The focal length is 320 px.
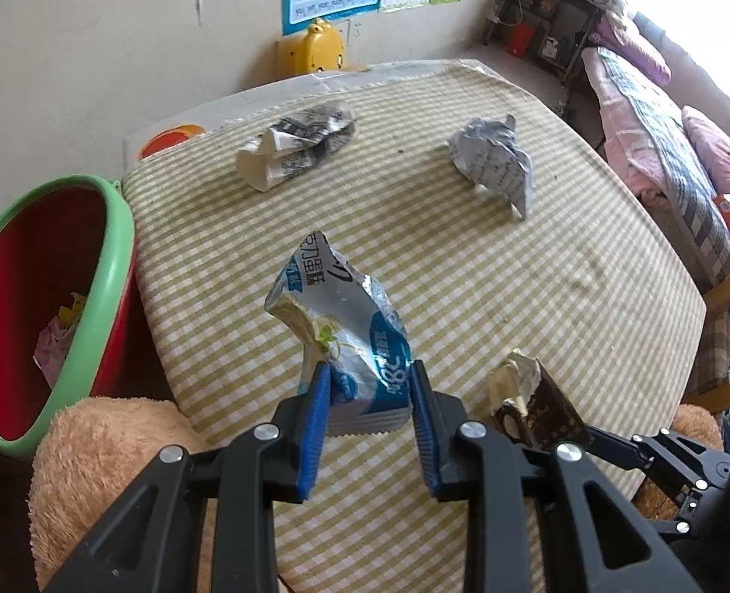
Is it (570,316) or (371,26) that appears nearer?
(570,316)

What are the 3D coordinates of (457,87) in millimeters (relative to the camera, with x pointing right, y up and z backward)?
(119, 270, -340)

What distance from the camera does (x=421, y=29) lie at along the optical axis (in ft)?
3.010

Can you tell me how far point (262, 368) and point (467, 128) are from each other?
0.239 meters

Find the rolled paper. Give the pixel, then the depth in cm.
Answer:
[295,145], 20.6 cm

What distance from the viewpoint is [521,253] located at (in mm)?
234

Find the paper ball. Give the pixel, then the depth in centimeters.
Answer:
(494, 166), 21.8 centimeters

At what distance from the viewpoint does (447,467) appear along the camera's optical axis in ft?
0.228

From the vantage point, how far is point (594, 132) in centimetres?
102.9

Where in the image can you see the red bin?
[44,307]

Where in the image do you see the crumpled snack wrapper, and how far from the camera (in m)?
[342, 338], 0.125 m

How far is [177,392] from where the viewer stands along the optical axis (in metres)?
0.157

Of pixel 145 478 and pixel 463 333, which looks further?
pixel 463 333

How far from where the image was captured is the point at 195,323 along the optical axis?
0.176 meters

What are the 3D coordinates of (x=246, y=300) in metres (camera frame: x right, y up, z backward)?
(-0.072, -0.003, -0.187)

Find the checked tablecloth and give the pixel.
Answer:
(531, 286)

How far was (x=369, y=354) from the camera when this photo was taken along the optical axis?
12.4 cm

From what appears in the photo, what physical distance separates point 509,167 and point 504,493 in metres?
0.231

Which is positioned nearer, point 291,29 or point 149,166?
point 149,166

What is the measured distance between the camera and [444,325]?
0.198 metres

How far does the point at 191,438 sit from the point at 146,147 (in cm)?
27.0

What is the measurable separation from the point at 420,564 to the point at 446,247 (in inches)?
8.24
